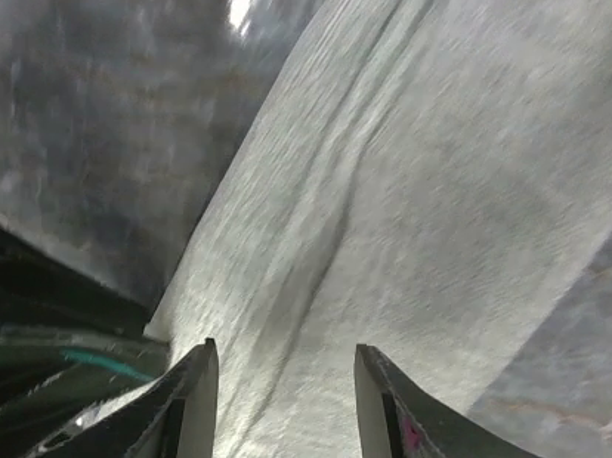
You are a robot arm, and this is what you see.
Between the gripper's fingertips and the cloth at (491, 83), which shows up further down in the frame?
the gripper's fingertips

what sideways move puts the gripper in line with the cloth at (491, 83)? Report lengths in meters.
right by 0.052

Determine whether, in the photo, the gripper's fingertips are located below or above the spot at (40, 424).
above

